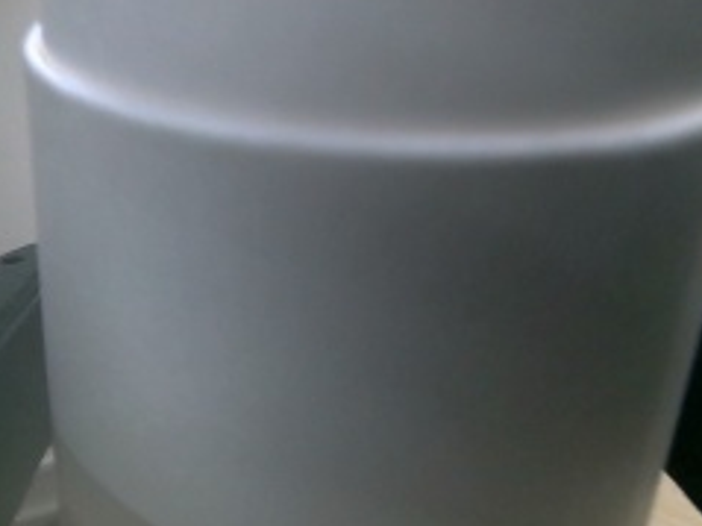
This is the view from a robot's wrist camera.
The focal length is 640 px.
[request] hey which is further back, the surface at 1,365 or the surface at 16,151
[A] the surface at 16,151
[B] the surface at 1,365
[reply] A
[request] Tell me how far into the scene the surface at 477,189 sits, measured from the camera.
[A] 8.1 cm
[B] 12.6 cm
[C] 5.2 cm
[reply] C
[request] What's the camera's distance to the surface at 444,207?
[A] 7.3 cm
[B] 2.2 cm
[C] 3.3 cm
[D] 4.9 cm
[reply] D
